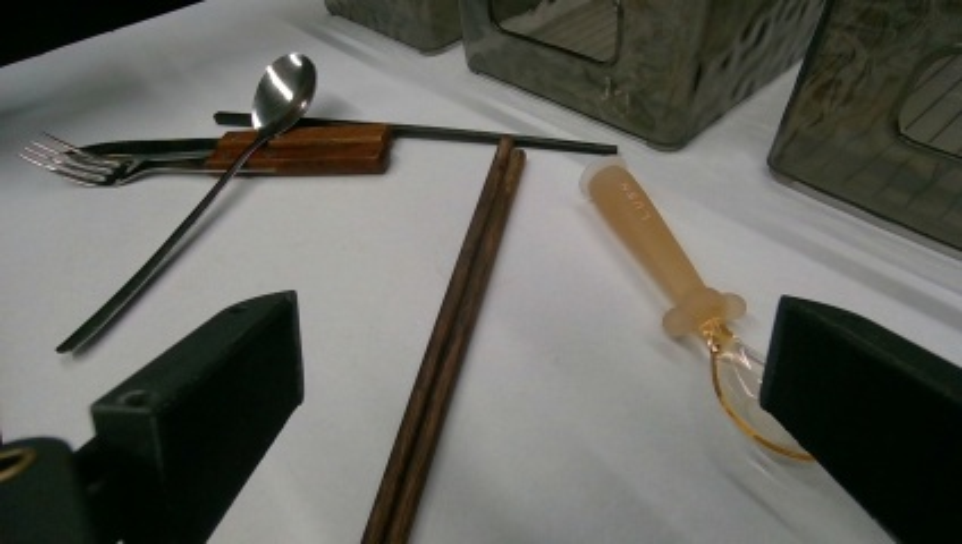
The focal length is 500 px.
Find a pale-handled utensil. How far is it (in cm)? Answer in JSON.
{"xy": [702, 311], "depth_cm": 15.2}
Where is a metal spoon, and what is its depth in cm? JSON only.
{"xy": [289, 82], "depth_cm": 26.3}
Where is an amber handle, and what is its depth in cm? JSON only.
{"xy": [346, 150], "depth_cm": 24.1}
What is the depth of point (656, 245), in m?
0.17
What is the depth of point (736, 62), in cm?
21.4
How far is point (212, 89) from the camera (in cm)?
33.6
